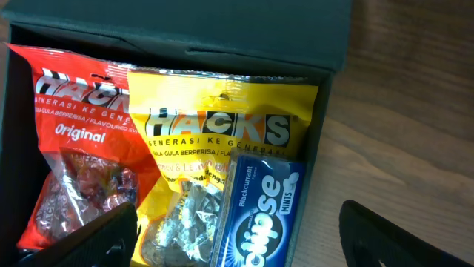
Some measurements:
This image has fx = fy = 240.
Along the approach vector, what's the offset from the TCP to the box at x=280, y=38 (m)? 0.055 metres forward.
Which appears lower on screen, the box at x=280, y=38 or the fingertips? The fingertips are lower in the photo.
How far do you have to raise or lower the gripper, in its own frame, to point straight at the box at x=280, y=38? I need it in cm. Move 6.4 centimetres up.
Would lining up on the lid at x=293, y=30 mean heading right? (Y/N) Y
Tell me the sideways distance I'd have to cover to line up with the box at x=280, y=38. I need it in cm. Something like 2.2 centimetres right.
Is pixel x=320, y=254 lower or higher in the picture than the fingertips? Pixel x=320, y=254 is lower in the picture.
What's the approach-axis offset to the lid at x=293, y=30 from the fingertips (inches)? Looks like 2.3 inches.
